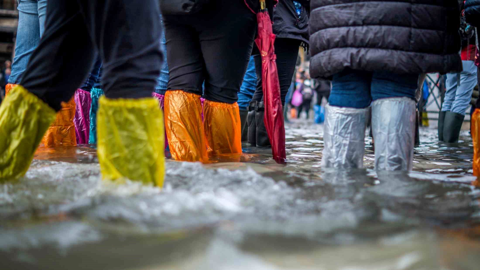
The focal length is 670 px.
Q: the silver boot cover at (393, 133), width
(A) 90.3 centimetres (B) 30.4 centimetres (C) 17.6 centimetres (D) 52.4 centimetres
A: C
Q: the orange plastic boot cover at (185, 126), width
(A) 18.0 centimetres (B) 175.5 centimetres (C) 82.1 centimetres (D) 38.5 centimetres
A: A
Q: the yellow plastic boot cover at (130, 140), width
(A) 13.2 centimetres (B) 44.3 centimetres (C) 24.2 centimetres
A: C
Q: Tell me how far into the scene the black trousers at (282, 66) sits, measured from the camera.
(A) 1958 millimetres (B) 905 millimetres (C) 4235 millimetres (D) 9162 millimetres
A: C
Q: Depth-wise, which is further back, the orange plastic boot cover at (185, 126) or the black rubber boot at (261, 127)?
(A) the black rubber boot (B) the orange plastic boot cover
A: A
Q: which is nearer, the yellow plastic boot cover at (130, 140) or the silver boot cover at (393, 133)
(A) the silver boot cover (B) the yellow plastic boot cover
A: B
